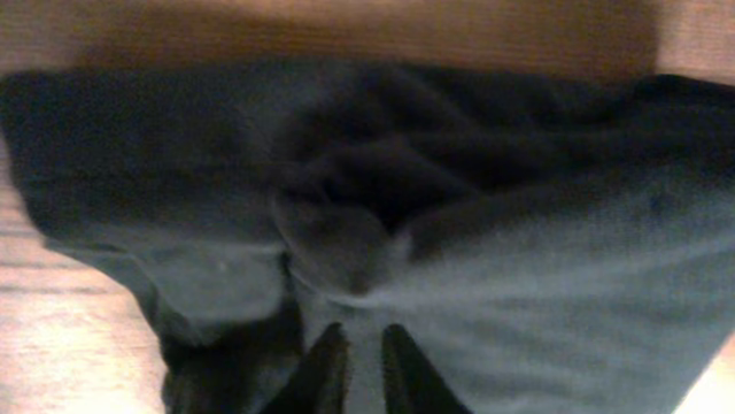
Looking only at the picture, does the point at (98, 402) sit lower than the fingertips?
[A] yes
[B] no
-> A
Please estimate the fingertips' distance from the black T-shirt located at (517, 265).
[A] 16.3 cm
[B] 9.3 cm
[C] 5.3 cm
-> C
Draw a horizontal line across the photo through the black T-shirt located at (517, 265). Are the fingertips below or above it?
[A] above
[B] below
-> B
